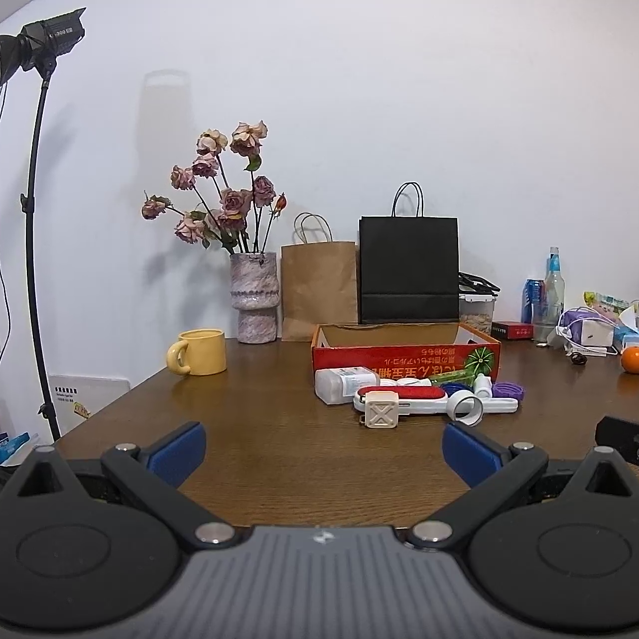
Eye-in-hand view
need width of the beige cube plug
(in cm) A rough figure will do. 4 centimeters
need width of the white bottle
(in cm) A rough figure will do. 5 centimeters
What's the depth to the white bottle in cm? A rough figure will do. 53 centimeters
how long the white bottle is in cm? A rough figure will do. 10 centimeters
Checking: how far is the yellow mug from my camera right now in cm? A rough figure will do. 69 centimeters
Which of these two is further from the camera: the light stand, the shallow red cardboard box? the light stand
